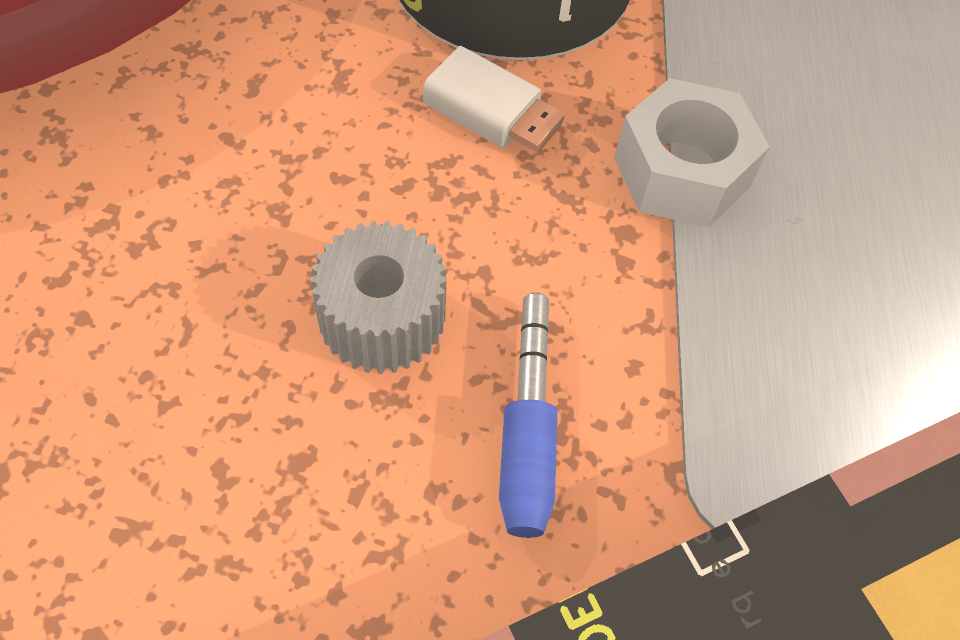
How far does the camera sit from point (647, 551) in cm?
20.7

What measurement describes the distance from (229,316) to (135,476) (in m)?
0.04

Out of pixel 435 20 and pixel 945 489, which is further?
pixel 435 20

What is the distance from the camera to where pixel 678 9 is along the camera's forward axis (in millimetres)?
286

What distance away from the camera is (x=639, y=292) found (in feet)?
0.78

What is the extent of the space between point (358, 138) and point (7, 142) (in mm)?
93

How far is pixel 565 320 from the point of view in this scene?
0.768 ft

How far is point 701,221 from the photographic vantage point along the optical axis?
0.24 meters

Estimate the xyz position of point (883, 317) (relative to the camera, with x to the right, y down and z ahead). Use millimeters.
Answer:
(100, -1, 236)

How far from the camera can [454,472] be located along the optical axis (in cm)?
21.3

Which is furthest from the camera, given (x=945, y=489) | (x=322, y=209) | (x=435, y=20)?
(x=435, y=20)

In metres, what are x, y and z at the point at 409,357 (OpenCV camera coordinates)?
(-0.016, 0.009, 0.221)

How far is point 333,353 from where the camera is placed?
8.88 inches

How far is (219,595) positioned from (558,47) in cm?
17.0

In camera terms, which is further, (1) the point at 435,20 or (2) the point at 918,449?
(1) the point at 435,20

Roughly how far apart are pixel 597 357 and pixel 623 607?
0.07 meters

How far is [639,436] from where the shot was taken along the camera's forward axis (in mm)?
220
